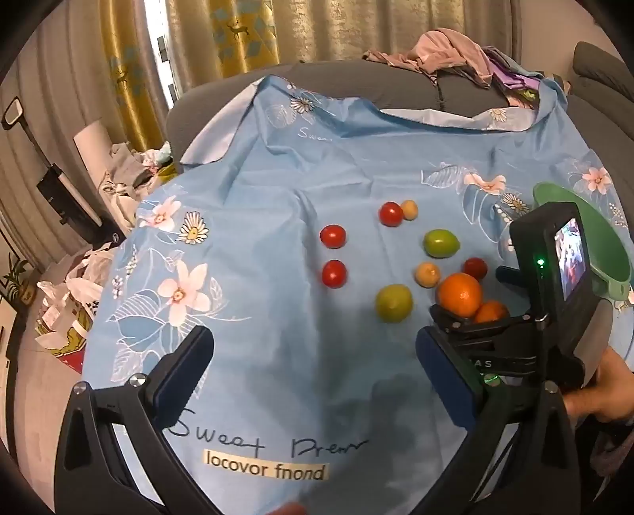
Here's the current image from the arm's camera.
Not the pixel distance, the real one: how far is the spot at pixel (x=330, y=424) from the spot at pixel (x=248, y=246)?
22.5 centimeters

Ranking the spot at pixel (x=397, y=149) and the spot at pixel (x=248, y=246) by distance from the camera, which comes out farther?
the spot at pixel (x=397, y=149)

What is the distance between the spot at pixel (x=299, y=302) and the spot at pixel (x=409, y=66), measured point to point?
69.1 centimeters

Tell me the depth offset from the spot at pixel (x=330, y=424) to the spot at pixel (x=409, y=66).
33.0 centimeters

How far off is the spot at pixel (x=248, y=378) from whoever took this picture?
18.8 centimeters

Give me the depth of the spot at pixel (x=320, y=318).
20.3 centimeters

